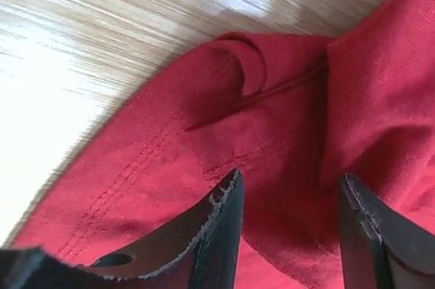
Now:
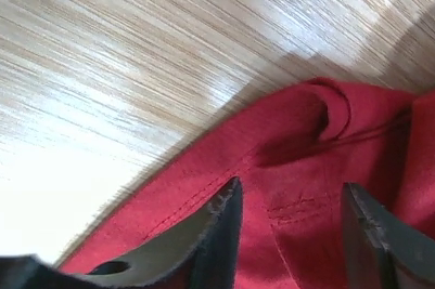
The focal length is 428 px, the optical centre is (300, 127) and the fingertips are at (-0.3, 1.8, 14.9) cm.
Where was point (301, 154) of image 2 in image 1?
[226, 112]
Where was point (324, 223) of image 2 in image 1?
[262, 177]
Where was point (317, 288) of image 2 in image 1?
[264, 240]
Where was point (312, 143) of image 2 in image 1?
[236, 99]
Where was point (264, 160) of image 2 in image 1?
[190, 123]
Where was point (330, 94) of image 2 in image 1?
[242, 48]
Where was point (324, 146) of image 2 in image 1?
[249, 101]
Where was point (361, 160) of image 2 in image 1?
[288, 110]
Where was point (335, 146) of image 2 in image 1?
[260, 100]
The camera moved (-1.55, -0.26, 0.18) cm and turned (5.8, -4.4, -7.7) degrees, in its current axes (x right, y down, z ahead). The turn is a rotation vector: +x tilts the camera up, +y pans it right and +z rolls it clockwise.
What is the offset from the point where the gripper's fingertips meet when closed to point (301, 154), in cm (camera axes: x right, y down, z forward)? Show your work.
In image 1: (226, 112)
Lens distortion: small
With the camera's turn undone = (226, 112) rotated by (-5.8, 4.4, 7.7) degrees = (259, 148)
Shift in x = 259 - 301 = -42 px
Pixels from centre = 259 - 300 = -41 px
Depth = (focal length · move right - pixels from centre · move ahead) / shift = (428 · (-1.55) - (-41) · 0.18) / (-42) = (-663.4 - (-7.38)) / (-42) = -656.02 / (-42) = 15.6 cm
Right of the camera = (x - centre x) · depth / focal length = (301 - 300) · 15.6 / 428 = 0.0 cm
Down from the camera = (y - centre y) · depth / focal length = (154 - 127) · 15.6 / 428 = 1.0 cm
From the fingertips = (right, down, depth) - fingertips = (0.0, 1.0, 15.6) - (-0.3, 1.8, 14.9) = (0.3, -0.8, 0.7) cm
Would closing now pinch that exact spot? maybe
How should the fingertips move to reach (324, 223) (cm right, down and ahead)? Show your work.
In image 1: (262, 177)
Lens distortion: small
With the camera's turn undone = (262, 177) rotated by (-5.8, 4.4, 7.7) degrees = (285, 218)
Shift in x = 285 - 324 = -39 px
Pixels from centre = 285 - 300 = -15 px
Depth = (focal length · move right - pixels from centre · move ahead) / shift = (428 · (-1.55) - (-15) · 0.18) / (-39) = (-663.4 - (-2.7)) / (-39) = -660.7 / (-39) = 16.9 cm
Right of the camera = (x - centre x) · depth / focal length = (324 - 300) · 16.9 / 428 = 0.9 cm
Down from the camera = (y - centre y) · depth / focal length = (223 - 127) · 16.9 / 428 = 3.8 cm
From the fingertips = (right, down, depth) - fingertips = (0.9, 3.8, 16.9) - (-0.3, 1.8, 14.9) = (1.2, 2.0, 2.0) cm
Would closing now pinch that exact spot? no
